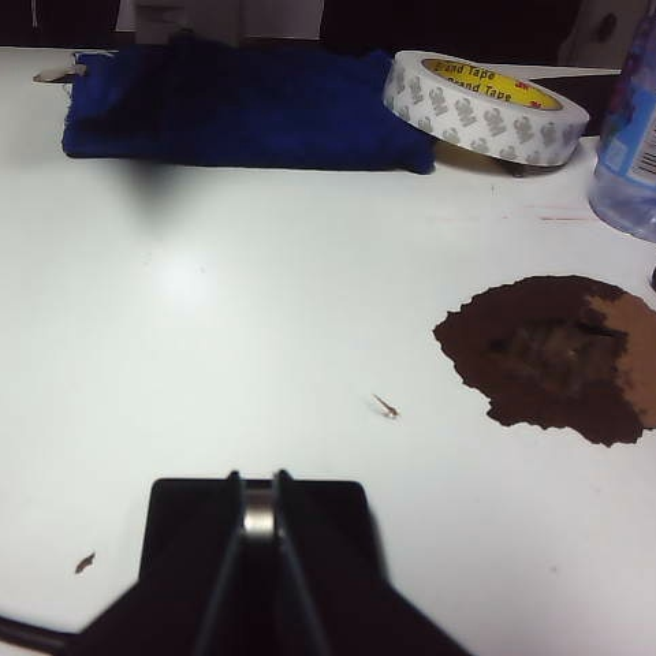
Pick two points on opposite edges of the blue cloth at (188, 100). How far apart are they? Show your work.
True span ≈ 19.0 cm
Edge pixels: (73, 93), (391, 114)
Span in pixels = √((391 − 73)² + (114 − 93)²) = 319 px
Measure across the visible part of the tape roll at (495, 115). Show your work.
True span ≈ 10.8 cm
Edge pixels: (387, 78), (577, 141)
Span in pixels = √((577 − 387)² + (141 − 78)²) = 200 px
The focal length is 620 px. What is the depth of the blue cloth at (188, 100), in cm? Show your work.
Distance = focal length × true span ÷ span in pixels = 620 × 19.0 ÷ 319 = 36.9 cm
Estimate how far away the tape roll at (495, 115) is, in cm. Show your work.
Distance = focal length × true span ÷ span in pixels = 620 × 10.8 ÷ 200 = 33.5 cm
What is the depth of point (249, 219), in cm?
28.0
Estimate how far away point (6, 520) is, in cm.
15.5
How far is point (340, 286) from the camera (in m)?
0.245
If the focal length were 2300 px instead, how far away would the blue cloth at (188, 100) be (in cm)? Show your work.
Distance = focal length × true span ÷ span in pixels = 2300 × 19.0 ÷ 319 = 137.0 cm
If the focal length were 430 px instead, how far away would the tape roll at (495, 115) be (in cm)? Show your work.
Distance = focal length × true span ÷ span in pixels = 430 × 10.8 ÷ 200 = 23.2 cm
